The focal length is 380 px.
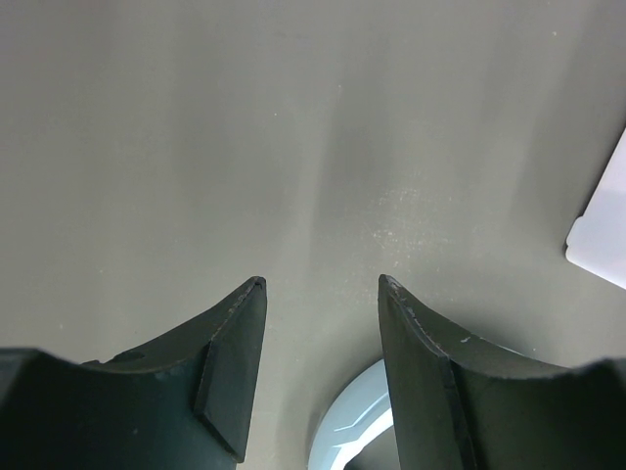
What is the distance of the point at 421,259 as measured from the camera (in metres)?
0.229

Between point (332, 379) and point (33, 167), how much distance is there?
8.01 inches

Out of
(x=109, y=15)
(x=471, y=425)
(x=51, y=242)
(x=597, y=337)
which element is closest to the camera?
(x=471, y=425)

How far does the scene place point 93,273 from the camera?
0.205 metres

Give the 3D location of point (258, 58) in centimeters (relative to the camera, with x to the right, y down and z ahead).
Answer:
(-2.9, -8.7, 18.8)

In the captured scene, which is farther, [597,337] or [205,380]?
[597,337]

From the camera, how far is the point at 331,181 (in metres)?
0.209

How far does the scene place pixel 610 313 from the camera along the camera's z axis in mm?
260

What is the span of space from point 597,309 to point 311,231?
0.675 ft

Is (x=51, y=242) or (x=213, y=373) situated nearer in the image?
(x=213, y=373)

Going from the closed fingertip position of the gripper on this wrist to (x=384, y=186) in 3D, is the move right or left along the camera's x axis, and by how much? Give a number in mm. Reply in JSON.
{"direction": "right", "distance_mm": 36}

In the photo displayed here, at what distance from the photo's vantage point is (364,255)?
0.733ft

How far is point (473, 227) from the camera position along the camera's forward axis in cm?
22.8

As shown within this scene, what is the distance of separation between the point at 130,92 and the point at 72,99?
2.7 centimetres

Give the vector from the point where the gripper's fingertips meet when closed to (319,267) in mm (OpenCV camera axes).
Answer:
(0, -1, 73)

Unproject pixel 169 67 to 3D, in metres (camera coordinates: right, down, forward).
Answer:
(-0.072, -0.081, 0.183)

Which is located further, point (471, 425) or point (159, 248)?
point (159, 248)

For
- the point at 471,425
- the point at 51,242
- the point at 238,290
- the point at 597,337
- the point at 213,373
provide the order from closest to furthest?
the point at 471,425 → the point at 213,373 → the point at 238,290 → the point at 51,242 → the point at 597,337

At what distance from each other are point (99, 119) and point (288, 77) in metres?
0.095

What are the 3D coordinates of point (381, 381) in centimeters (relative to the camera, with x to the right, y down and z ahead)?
(3.7, 8.4, 22.0)

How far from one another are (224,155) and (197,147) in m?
0.014

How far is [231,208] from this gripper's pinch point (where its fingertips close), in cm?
8.1

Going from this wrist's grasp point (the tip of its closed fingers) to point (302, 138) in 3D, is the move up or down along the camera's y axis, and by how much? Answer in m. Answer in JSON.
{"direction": "up", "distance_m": 0.070}

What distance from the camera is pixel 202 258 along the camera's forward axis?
21.1 centimetres

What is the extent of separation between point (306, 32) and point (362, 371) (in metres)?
0.199

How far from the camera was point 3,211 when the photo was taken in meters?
0.191

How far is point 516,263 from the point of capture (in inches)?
9.42
